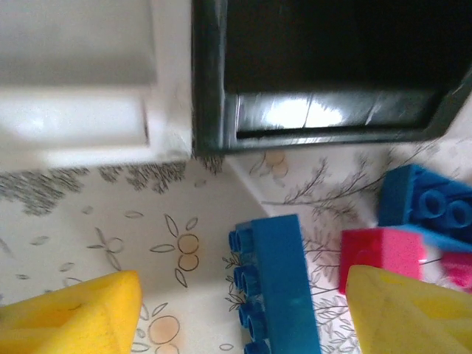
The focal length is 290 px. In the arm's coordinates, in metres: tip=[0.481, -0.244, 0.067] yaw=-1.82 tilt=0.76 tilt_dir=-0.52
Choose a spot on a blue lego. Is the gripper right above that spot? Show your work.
Blue lego: at (276, 287)
Spot straight below the gripper: (222, 275)
Offset right in the image: about 0.014 m
Offset up in the image: about -0.003 m
Image right, in the arm's axes = (cos(yaw), sin(yaw)) = (cos(-1.82), sin(-1.82)) = (-0.247, -0.969)
Image up, in the arm's axes = (-sin(yaw), cos(yaw)) = (0.969, -0.247)
Move = offset right * image right + offset up * image up = 0.014 * (-0.247, -0.969) + (-0.003) * (0.969, -0.247) = (-0.006, -0.013) m
Target = tip + move = (0.481, -0.244) + (-0.006, -0.013) = (0.475, -0.257) m
Distance to move = sqrt((-0.006)^2 + (-0.013)^2) = 0.014 m
Lined up (within 0.02 m)? 0.014 < 0.02, so yes
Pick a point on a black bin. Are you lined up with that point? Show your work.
Black bin: at (325, 118)
Spot straight below the gripper: (222, 275)
Offset right in the image: about 0.035 m
Offset up in the image: about 0.064 m
Image right, in the arm's axes = (cos(yaw), sin(yaw)) = (cos(-1.82), sin(-1.82)) = (-0.247, -0.969)
Image up, in the arm's axes = (-sin(yaw), cos(yaw)) = (0.969, -0.247)
Move = offset right * image right + offset up * image up = 0.035 * (-0.247, -0.969) + 0.064 * (0.969, -0.247) = (0.053, -0.050) m
Target = tip + move = (0.481, -0.244) + (0.053, -0.050) = (0.534, -0.294) m
Distance to move = sqrt(0.053^2 + (-0.050)^2) = 0.073 m
Lined up (within 0.02 m)? 0.073 >= 0.02, so no
